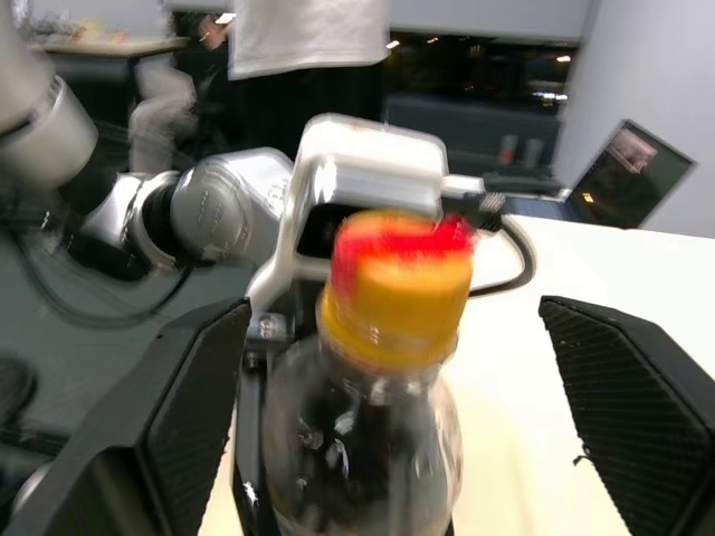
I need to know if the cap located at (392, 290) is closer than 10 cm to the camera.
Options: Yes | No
Yes
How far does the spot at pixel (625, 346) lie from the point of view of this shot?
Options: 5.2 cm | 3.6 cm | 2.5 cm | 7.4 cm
7.4 cm
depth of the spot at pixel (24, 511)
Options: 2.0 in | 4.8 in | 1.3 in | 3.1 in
2.0 in
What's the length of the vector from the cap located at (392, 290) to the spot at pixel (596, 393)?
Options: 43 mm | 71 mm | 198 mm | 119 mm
43 mm
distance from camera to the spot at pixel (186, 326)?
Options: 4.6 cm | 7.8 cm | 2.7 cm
7.8 cm
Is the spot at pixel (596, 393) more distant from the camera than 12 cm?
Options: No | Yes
No
